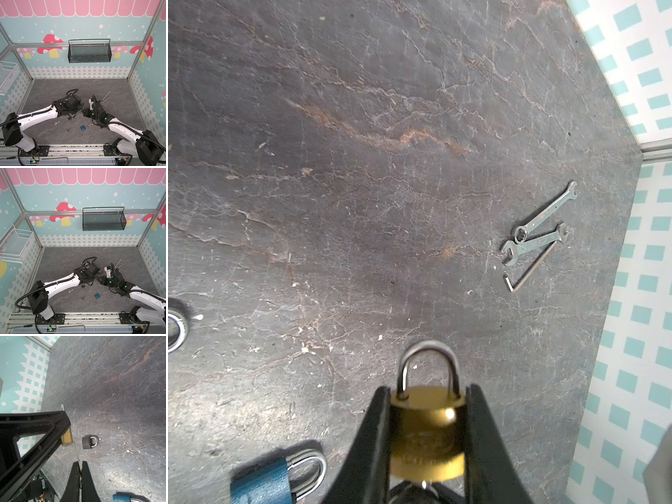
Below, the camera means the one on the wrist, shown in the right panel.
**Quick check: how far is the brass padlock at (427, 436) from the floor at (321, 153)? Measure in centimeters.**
19.5 cm

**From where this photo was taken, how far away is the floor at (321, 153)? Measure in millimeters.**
212 mm

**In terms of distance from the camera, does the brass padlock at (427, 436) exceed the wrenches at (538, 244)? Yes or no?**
no

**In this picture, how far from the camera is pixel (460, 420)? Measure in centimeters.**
8.1 cm

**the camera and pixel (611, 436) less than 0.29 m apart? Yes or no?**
no

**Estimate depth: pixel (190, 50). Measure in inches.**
6.5 in

